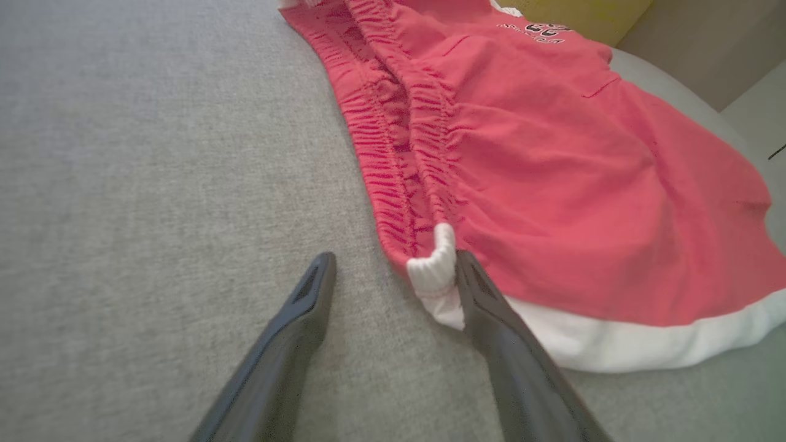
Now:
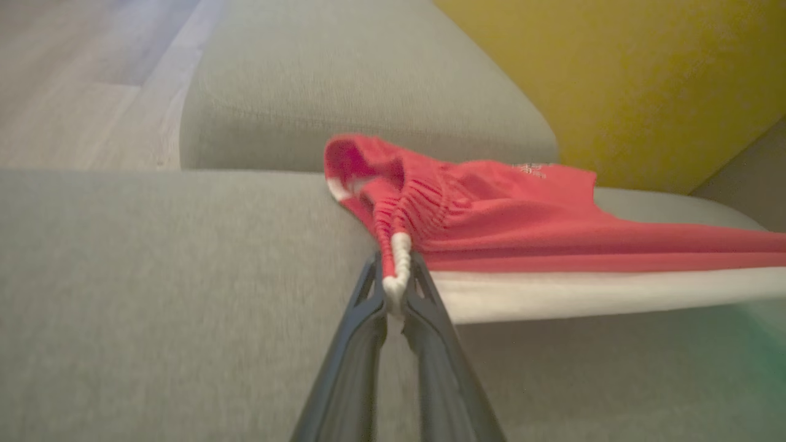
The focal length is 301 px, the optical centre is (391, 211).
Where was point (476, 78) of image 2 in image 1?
out of view
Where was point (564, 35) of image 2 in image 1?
out of view
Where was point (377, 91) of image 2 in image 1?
out of view
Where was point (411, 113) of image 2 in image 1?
out of view
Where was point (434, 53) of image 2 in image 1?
out of view
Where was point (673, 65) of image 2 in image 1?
out of view
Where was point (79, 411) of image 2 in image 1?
out of view
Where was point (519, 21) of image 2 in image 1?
out of view
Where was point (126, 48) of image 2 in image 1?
out of view
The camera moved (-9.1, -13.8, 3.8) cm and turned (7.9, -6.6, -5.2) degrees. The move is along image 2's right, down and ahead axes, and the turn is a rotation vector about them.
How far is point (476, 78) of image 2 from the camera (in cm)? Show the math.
Same point in image 1: out of view, so can't triangulate
Depth ≈ 49.6 cm
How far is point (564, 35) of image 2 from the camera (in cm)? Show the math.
Same point in image 1: out of view, so can't triangulate
Depth ≈ 51.3 cm
